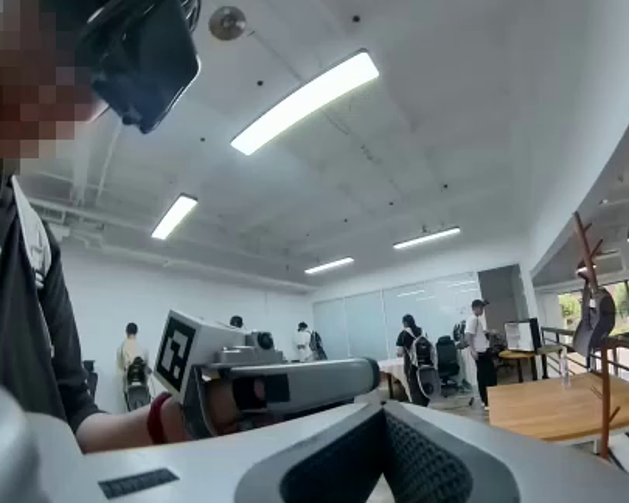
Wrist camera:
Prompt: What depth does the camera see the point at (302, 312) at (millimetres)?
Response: Around 6148 millimetres

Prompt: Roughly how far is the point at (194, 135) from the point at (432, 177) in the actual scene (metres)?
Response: Around 3.382 metres

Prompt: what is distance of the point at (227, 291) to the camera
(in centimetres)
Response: Around 496.4 centimetres

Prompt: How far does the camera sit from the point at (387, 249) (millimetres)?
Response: Around 5299 millimetres

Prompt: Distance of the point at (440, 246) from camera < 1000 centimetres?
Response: Yes

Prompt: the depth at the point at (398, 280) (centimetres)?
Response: Around 493.2 centimetres

